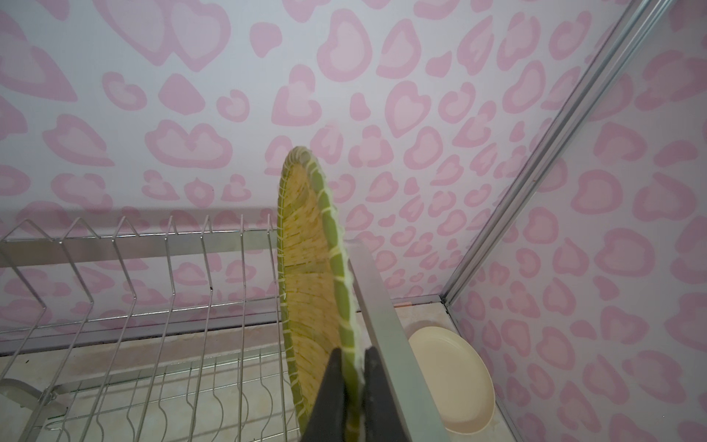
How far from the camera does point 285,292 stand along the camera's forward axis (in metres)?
0.214

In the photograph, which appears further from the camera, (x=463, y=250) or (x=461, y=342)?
(x=463, y=250)

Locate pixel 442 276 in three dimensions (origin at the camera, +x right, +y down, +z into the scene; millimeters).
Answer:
(252, 139, 685)

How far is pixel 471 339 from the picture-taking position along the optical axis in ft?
2.207

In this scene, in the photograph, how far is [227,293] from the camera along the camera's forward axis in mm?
524

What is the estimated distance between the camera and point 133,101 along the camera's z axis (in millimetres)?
294

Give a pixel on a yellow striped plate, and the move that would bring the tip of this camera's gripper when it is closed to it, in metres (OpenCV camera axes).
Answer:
(306, 267), offset (-0.029, -0.022, 0.072)

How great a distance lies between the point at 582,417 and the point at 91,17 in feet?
2.846

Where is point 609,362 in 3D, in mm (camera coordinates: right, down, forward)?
(422, 214, 403)

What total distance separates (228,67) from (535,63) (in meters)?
0.439

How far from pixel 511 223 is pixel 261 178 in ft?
1.751

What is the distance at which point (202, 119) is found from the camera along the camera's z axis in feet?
1.059

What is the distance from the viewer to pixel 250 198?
0.405 meters

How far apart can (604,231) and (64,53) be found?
753 millimetres

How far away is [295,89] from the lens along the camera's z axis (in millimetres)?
328

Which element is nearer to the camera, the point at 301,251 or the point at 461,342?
the point at 301,251

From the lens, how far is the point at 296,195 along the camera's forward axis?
0.168 m

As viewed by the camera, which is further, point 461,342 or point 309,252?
point 461,342
